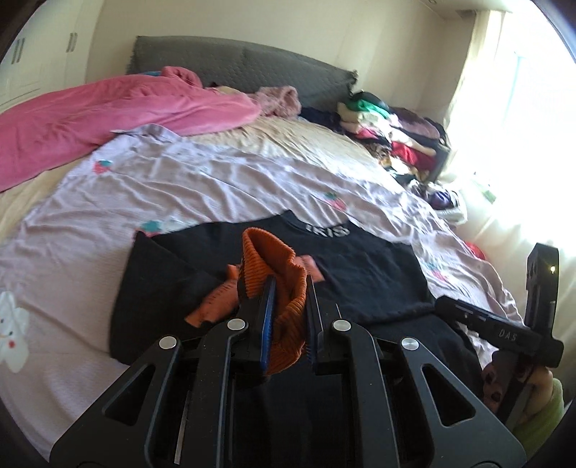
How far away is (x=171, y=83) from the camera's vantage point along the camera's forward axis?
718 mm

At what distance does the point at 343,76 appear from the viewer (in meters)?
1.700

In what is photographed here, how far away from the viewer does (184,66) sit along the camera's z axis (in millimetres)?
1387

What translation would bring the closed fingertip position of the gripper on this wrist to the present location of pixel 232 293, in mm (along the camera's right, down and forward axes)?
(-52, 26, 68)

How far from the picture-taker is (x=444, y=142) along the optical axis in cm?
165.0

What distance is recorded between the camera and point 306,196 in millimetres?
485

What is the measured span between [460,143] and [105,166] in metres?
2.244

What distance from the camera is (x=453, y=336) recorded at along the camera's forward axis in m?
0.250

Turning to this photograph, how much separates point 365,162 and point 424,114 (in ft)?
5.742

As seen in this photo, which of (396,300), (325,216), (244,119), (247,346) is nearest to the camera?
(247,346)

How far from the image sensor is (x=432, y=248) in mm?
480

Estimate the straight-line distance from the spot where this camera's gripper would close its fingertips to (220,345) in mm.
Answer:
71

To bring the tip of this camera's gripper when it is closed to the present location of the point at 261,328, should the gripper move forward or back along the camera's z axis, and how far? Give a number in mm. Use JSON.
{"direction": "back", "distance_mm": 57}

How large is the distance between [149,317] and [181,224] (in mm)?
162

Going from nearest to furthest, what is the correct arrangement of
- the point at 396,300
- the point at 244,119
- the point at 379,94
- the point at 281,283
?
the point at 281,283 < the point at 396,300 < the point at 244,119 < the point at 379,94

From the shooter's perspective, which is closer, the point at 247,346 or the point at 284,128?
the point at 247,346

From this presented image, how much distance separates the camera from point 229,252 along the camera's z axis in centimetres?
28.1

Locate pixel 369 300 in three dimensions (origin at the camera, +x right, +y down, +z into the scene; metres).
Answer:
(0.114, 0.099, 0.285)

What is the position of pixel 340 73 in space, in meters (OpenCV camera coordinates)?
(0.499, -1.477, 1.691)

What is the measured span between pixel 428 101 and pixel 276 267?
2.803 metres

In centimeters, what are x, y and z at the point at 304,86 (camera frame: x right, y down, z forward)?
(15.4, -128.0, 169.2)

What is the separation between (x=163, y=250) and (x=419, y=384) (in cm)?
27.3

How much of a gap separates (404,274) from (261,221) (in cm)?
27.0

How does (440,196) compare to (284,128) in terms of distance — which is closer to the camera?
(284,128)

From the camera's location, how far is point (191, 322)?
0.176 m

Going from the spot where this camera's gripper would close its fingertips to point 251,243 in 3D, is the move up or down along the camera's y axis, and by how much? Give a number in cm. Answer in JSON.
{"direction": "up", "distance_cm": 2.7}
